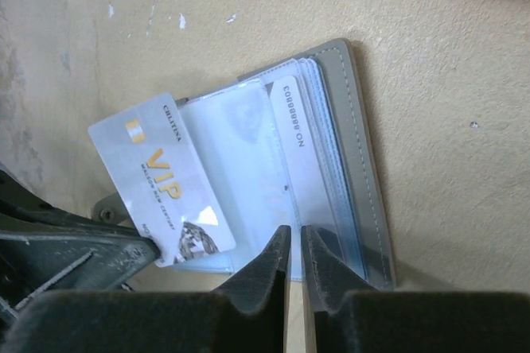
Suppose I rotate this shot 90° counterclockwise to make it portrait. Will the silver card at (161, 191) sit higher or lower in the frame than the white card at (300, 119)? Lower
Which is horizontally closer to the image's right edge, the white card at (300, 119) or the silver card at (161, 191)? The white card
Which way should the card holder at (357, 144) slide to get farther from the centre of the photo, right or left? Right
